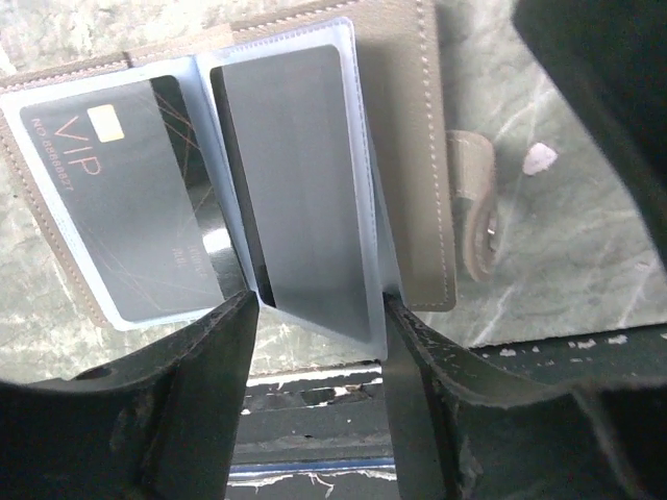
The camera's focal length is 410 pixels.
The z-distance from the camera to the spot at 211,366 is 10.0 cm.
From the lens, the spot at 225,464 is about 11.0 cm away.
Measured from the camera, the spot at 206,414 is 9.6 cm away.
